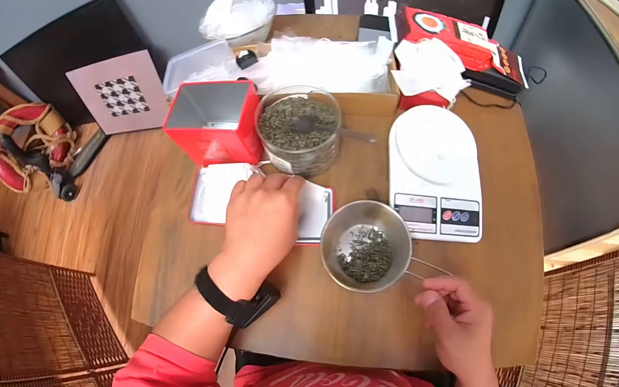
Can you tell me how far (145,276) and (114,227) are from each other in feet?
3.526

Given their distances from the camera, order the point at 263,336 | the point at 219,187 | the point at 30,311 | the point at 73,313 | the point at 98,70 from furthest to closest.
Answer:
1. the point at 98,70
2. the point at 73,313
3. the point at 30,311
4. the point at 219,187
5. the point at 263,336

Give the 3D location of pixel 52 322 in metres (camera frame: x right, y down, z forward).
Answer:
(-0.902, 0.446, 0.687)

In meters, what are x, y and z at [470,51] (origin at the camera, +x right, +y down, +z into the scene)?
(0.292, -0.253, 0.433)

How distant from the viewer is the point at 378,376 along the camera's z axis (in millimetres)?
376

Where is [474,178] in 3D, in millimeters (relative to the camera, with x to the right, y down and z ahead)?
(261, -27, 420)

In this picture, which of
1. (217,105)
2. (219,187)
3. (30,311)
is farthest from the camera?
(30,311)

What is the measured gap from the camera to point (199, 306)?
0.979 feet

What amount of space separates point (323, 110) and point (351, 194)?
135 millimetres

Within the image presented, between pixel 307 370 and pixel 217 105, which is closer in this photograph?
pixel 307 370

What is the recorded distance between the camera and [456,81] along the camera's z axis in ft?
1.408

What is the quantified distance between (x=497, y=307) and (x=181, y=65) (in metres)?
0.702

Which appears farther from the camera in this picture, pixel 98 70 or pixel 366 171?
pixel 98 70

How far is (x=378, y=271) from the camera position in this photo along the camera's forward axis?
0.392 metres

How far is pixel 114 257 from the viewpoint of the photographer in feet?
3.879

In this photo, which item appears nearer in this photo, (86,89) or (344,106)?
(344,106)

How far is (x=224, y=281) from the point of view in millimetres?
308

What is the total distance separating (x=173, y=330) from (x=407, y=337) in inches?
12.49

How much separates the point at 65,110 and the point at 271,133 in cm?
174.6

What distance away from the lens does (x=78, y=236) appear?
1.213 m

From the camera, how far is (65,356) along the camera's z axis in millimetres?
646

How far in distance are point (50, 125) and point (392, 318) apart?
6.600ft

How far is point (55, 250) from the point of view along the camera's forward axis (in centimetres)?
118.9
